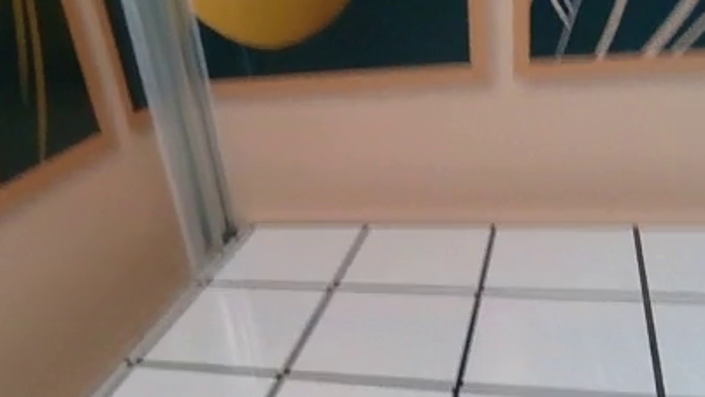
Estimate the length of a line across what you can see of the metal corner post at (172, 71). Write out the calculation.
Real span ≈ 5.5 cm
Edges: (140, 79), (205, 64)
Apparent span = sqrt((205 - 140)^2 + (79 - 64)^2) = 67 px
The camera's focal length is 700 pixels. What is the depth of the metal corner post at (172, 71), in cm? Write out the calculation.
Distance = focal length * real span / apparent span = 700 * 5.5 / 67 = 57.5 cm
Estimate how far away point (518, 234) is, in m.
0.512
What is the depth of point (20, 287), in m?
0.427
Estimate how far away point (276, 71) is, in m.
0.558
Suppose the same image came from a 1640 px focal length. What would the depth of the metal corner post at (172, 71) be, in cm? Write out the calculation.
Distance = focal length * real span / apparent span = 1640 * 5.5 / 67 = 134.6 cm
